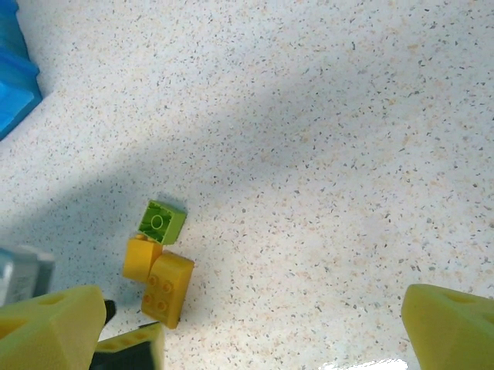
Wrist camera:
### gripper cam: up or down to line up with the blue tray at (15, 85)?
up

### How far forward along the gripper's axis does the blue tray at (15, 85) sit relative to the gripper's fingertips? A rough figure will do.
31cm

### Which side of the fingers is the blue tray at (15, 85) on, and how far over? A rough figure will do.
left by 28cm

